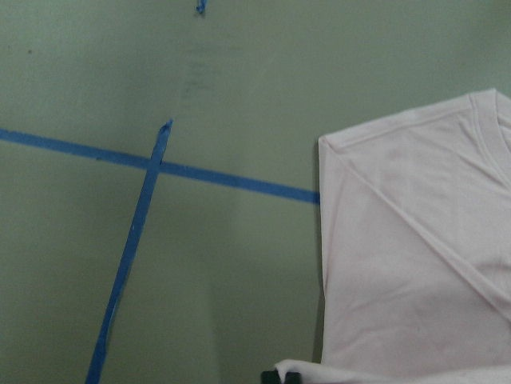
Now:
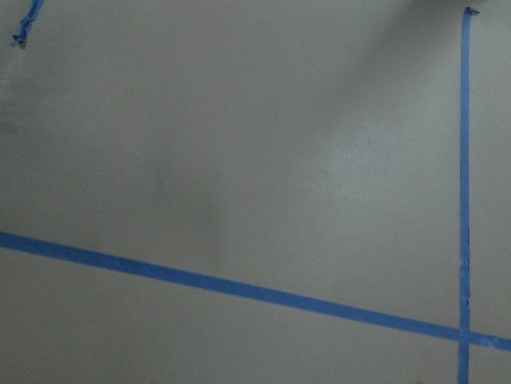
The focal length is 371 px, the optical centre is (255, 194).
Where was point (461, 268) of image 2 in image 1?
out of view
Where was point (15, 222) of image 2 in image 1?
[215, 158]
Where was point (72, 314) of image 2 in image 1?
[266, 229]
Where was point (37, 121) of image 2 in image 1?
[221, 76]
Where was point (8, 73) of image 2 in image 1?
[194, 39]
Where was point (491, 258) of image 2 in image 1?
out of view
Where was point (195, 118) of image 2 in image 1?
[351, 62]
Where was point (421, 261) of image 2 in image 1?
out of view
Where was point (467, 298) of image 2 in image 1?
out of view
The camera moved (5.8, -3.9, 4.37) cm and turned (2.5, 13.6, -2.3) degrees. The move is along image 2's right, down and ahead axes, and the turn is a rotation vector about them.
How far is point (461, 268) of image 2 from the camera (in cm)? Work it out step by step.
Same point in image 1: out of view, so can't triangulate
Estimated depth ≈ 31.9 cm
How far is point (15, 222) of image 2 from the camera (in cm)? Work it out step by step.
Same point in image 1: (215, 158)
Lens distortion: small
With the camera's turn undone = (215, 158) rotated by (-2.5, -13.6, 2.3) degrees = (123, 169)
Parallax in x = 123 - 15 = 108 px
Pixels from centre = 123 - 255 = -132 px
Depth = (focal length * move right - pixels from centre * move ahead) / parallax = (371 * 5.8 - (-132) * 4.37) / 108 = (2151.8 - (-576.84)) / 108 = 2728.64 / 108 = 25.3 cm
